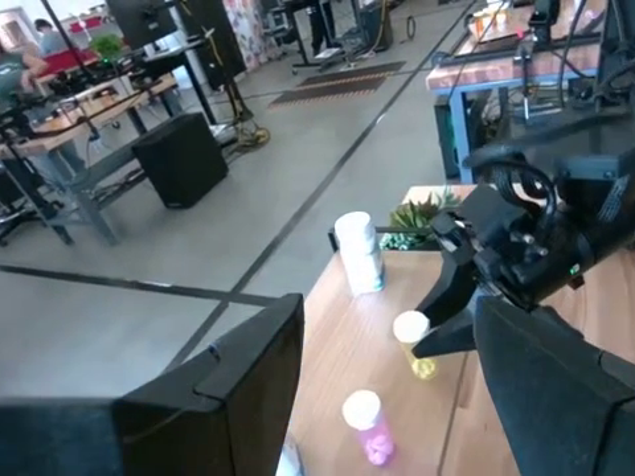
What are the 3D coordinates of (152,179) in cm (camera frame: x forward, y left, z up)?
(356.4, 130.6, 47.0)

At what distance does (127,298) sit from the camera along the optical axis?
2700mm

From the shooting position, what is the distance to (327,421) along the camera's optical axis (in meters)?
0.366

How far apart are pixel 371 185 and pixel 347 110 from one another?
1807 mm

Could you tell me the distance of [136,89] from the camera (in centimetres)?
409.3

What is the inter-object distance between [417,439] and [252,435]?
29.9cm

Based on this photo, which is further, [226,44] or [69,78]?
[226,44]

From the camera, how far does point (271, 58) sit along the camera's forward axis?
22.464 feet

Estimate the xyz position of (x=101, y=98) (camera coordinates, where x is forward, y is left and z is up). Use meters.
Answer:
(3.841, 1.836, 1.192)

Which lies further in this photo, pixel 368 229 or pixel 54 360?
pixel 54 360

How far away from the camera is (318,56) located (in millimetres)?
6214

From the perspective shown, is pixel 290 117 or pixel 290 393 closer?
pixel 290 393

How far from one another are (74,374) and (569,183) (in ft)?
8.097

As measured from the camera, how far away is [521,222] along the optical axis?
1.009ft

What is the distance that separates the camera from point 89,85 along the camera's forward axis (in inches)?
149.11

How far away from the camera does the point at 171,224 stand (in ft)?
11.279

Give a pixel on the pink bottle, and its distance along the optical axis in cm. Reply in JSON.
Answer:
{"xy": [369, 423], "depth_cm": 28.9}

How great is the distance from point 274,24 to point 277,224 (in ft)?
15.240
